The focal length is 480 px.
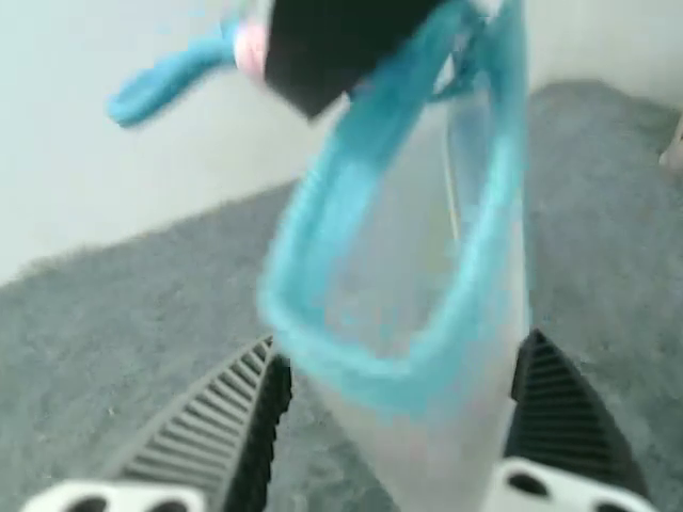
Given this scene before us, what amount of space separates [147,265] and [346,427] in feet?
0.664

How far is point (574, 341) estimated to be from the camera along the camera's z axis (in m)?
0.281

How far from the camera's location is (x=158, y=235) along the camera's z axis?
15.34 inches

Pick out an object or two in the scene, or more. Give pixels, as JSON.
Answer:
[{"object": "pouch", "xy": [427, 267]}]

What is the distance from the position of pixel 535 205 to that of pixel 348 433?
23.1cm

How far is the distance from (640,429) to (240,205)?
31.5 cm

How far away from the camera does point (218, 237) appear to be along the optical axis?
38.0cm

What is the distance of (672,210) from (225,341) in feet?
1.088

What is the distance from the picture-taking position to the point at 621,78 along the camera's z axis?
22.43 inches

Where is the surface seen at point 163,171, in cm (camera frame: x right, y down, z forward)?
(-16.4, -8.3, 45.7)

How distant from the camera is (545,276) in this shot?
12.54 inches

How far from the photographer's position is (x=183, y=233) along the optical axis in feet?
1.276

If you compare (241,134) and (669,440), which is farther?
(241,134)

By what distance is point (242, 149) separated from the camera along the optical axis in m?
0.474

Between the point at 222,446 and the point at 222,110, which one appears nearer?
the point at 222,446

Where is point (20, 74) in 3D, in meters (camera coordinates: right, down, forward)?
(-0.235, -0.137, 0.358)

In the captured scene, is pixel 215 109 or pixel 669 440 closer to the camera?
pixel 669 440

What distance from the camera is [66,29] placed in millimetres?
356
